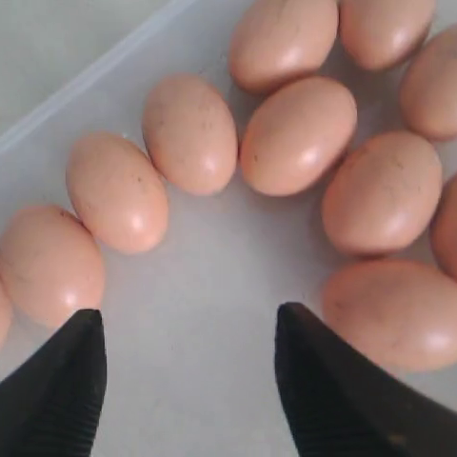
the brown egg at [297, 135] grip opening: 5.6 cm
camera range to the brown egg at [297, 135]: 19.0 cm
